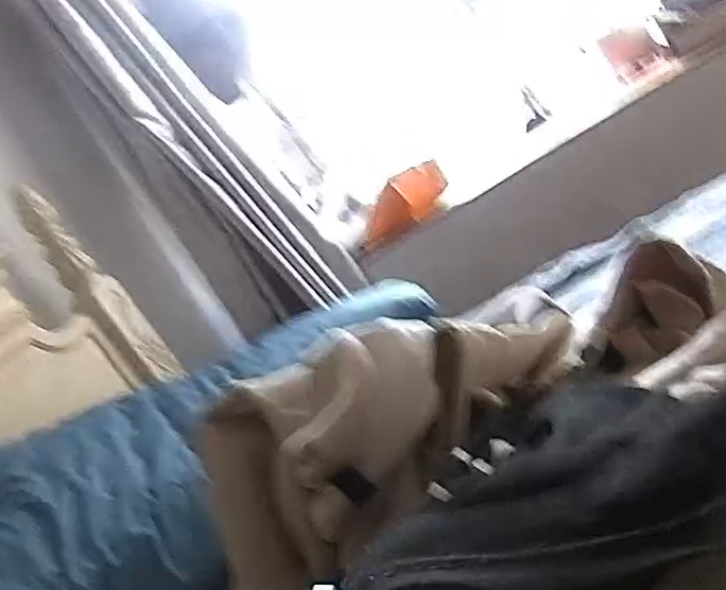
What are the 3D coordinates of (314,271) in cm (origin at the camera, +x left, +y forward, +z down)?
(14.6, 239.3, -7.4)

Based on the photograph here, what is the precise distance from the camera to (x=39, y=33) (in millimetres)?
2331

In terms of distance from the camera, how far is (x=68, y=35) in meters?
2.318

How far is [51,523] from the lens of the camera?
77.6 centimetres

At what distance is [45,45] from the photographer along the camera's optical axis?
7.651 ft

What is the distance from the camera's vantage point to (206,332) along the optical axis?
7.174ft

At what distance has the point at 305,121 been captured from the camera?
8.254ft

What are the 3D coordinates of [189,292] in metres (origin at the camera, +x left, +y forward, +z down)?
(0.496, 2.225, -0.016)

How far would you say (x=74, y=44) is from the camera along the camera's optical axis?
7.605ft

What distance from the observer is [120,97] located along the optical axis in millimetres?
2317

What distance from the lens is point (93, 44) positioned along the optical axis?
232.7 centimetres
